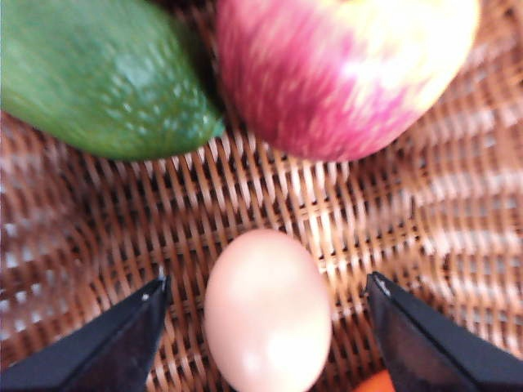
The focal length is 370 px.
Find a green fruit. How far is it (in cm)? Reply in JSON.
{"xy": [106, 75], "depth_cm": 9.7}
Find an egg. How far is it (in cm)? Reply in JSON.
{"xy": [267, 298], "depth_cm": 11.1}
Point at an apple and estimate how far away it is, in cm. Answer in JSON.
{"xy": [328, 77], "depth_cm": 8.4}
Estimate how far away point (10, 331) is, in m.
0.110
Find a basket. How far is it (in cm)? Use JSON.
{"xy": [426, 212], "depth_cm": 15.2}
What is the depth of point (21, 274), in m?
0.118
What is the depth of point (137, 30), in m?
0.097
